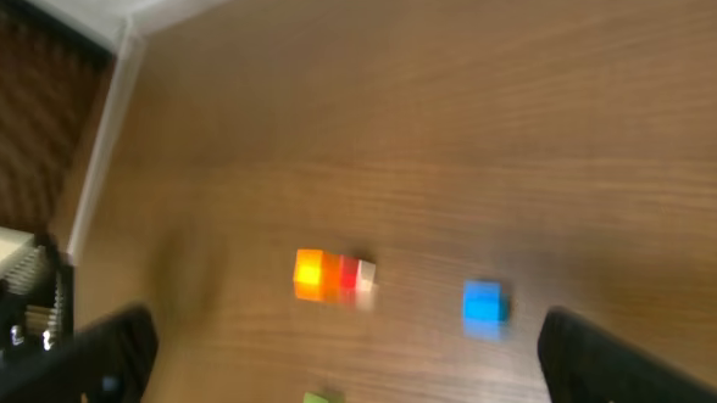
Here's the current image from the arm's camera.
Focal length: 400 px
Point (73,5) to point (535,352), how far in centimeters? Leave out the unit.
109.4

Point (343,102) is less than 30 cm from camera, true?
Nope.

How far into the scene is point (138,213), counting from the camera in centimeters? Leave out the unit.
66.9

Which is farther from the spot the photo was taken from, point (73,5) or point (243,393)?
point (73,5)

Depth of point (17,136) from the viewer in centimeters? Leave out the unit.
81.9

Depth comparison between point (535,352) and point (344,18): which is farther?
point (344,18)

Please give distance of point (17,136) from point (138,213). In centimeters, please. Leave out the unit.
41.1

